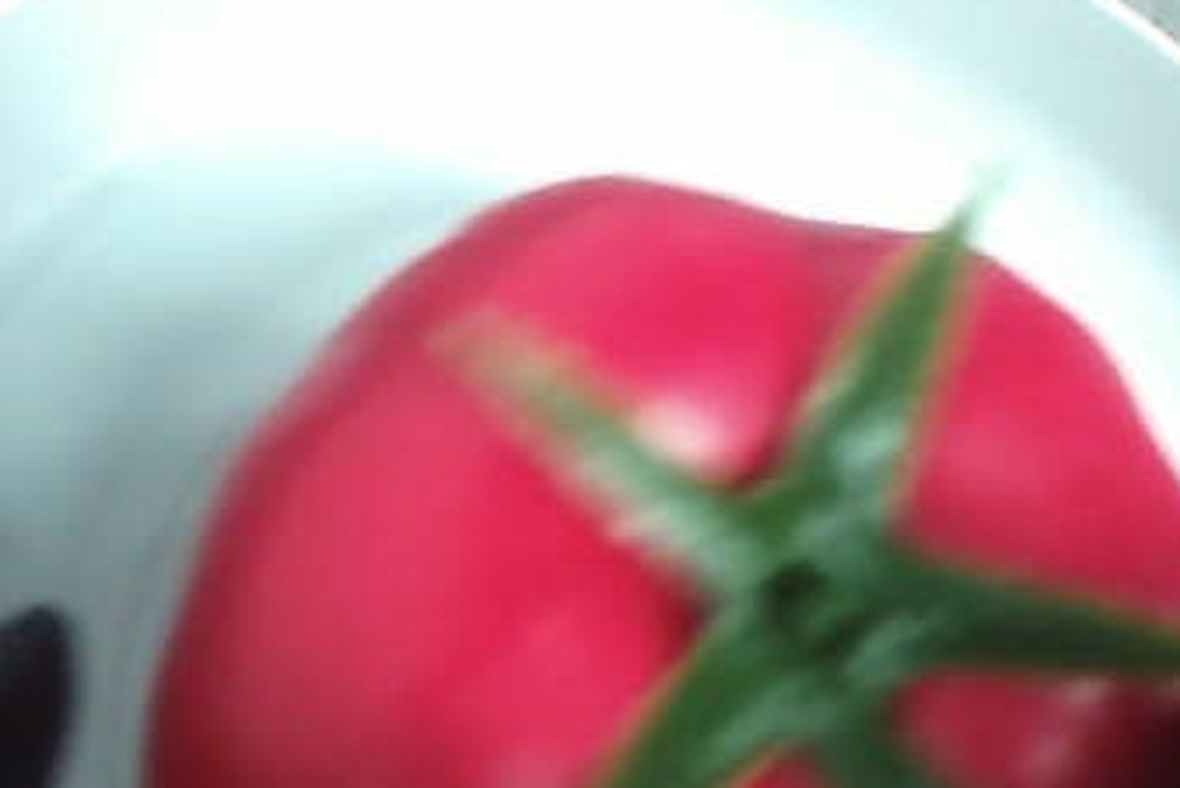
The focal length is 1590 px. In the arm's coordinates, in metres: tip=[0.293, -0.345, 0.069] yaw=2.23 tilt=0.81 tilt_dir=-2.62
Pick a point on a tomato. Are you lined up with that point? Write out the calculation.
Tomato: at (684, 642)
Going straight down, the gripper lands at: (652, 639)
Offset right in the picture ~ -0.003 m
Offset up in the picture ~ -0.006 m
Picture right, in the arm's axes = (cos(yaw), sin(yaw)) = (cos(2.23), sin(2.23)) = (-0.612, 0.790)
Picture up, in the arm's axes = (-sin(yaw), cos(yaw)) = (-0.790, -0.612)
Move = offset right * picture right + offset up * picture up = -0.003 * (-0.612, 0.790) + (-0.006) * (-0.790, -0.612) = (0.007, 0.001) m
New position = tip + move = (0.293, -0.345) + (0.007, 0.001) = (0.300, -0.344) m
Length of the move = sqrt(0.007**2 + 0.001**2) = 0.007 m
Lined up (within 0.02 m)? 0.007 < 0.02, so yes
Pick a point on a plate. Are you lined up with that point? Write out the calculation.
Plate: at (372, 12)
Going straight down, the gripper lands at: (652, 639)
Offset right in the picture ~ -0.027 m
Offset up in the picture ~ 0.074 m
Picture right, in the arm's axes = (cos(yaw), sin(yaw)) = (cos(2.23), sin(2.23)) = (-0.612, 0.790)
Picture up, in the arm's axes = (-sin(yaw), cos(yaw)) = (-0.790, -0.612)
Move = offset right * picture right + offset up * picture up = -0.027 * (-0.612, 0.790) + 0.074 * (-0.790, -0.612) = (-0.042, -0.067) m
New position = tip + move = (0.293, -0.345) + (-0.042, -0.067) = (0.251, -0.412) m
Length of the move = sqrt((-0.042)**2 + (-0.067)**2) = 0.079 m
Lined up (within 0.02 m)? 0.079 >= 0.02, so no
